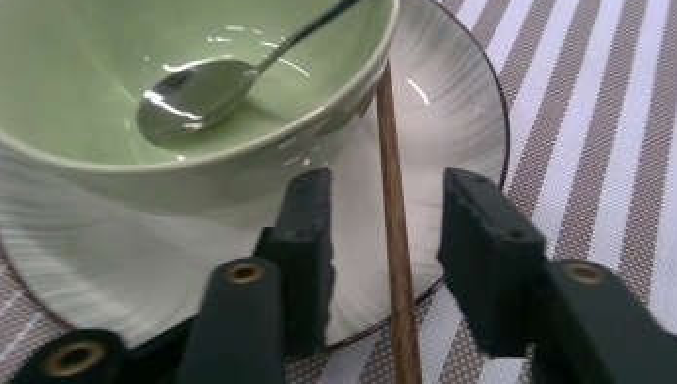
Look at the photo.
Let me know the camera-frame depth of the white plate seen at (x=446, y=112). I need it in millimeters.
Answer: 172
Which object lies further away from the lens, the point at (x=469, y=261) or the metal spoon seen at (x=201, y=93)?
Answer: metal spoon seen at (x=201, y=93)
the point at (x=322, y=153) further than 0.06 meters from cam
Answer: yes
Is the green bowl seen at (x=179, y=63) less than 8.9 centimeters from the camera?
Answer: no
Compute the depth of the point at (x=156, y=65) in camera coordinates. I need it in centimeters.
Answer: 17.4
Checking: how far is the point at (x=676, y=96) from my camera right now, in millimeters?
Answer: 193
